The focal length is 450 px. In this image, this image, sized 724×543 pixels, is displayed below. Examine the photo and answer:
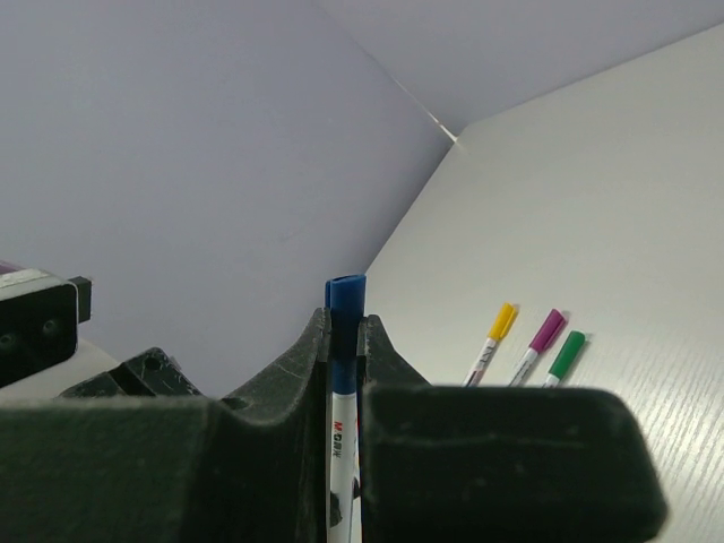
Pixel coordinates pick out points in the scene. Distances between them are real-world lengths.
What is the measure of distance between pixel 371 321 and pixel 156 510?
3.97 inches

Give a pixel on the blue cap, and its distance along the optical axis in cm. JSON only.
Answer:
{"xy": [345, 300], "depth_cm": 14.1}

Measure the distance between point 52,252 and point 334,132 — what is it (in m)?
0.492

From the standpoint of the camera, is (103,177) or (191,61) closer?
(103,177)

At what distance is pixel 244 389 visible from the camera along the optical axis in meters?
0.083

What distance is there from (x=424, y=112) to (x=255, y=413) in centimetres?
91.5

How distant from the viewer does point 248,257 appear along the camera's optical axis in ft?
2.507

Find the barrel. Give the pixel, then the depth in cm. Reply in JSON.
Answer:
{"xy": [344, 453], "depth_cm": 15.7}

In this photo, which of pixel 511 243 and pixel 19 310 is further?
pixel 511 243

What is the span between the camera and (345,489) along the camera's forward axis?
0.159 meters

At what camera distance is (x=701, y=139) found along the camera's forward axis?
39.8cm

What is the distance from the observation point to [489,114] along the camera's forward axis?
814 mm

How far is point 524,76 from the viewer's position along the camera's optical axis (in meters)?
0.694

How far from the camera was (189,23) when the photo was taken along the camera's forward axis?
0.712 meters

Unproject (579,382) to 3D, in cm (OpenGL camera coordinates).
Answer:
(16.0, -8.8, -33.9)

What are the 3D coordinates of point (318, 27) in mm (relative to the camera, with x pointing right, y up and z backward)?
(-95, 438, -805)

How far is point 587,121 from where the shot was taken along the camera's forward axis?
0.559 m

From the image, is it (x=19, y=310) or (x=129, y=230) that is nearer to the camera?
(x=19, y=310)

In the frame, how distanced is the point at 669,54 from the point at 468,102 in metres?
0.351
